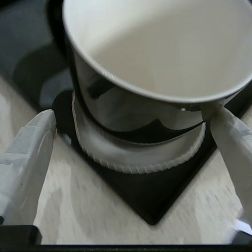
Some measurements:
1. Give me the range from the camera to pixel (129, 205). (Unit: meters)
0.159 m.
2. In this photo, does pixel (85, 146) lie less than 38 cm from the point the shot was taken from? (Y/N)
Y.
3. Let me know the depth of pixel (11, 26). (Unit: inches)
8.7 in.
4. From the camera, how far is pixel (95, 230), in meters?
0.157 m.
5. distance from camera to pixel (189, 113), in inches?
3.9 in.
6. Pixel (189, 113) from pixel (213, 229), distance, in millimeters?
115 mm.
